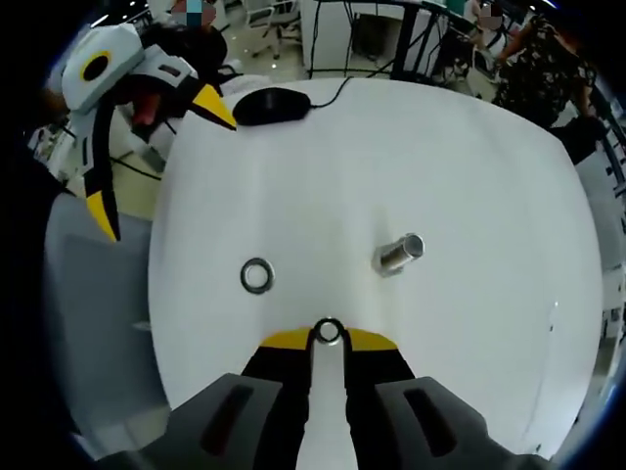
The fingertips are 5.7 cm off the tabletop.
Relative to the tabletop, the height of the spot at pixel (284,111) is 1.6 cm.
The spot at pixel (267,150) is 0.0 cm above the tabletop.
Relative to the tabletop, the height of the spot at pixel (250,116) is 1.7 cm.
